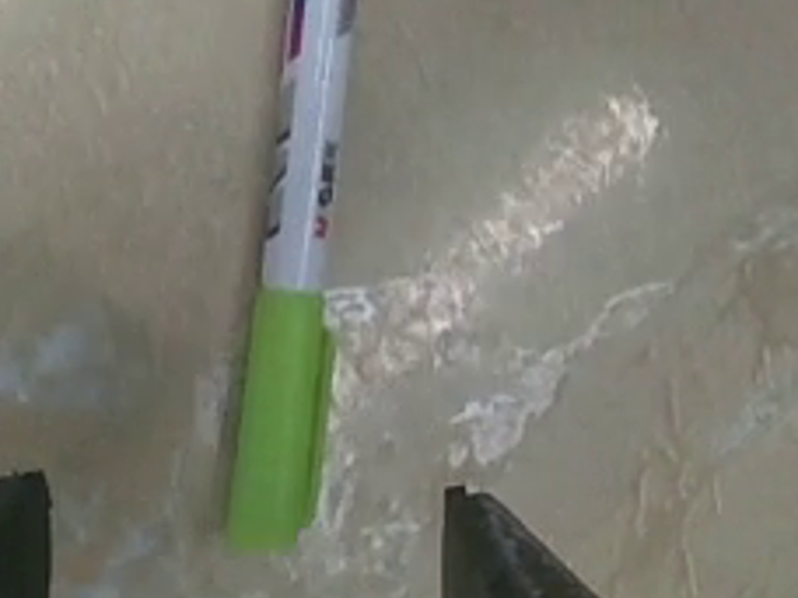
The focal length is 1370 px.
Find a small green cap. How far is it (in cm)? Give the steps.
Location: (292, 354)
Edges: (269, 548), (296, 291)
Apparent span = sqrt((296 - 269)^2 + (548 - 291)^2) = 258 px
Actual span ≈ 4.2 cm
Distance = focal length * actual span / apparent span = 1370 * 4.2 / 258 = 22.3 cm
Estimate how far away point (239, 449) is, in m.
0.219
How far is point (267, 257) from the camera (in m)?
0.215
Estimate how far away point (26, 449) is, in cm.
21.6
